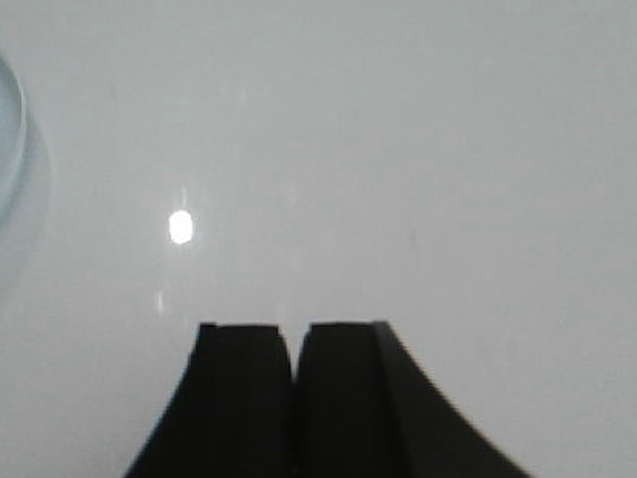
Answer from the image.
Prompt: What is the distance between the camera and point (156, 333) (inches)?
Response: 13.4 inches.

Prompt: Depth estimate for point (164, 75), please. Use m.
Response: 0.418 metres.

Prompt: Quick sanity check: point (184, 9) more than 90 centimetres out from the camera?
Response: Nope.

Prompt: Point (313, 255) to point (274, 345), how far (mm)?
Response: 252 millimetres.

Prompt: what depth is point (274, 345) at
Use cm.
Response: 10.5 centimetres.

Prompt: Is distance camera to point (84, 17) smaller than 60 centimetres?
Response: Yep.

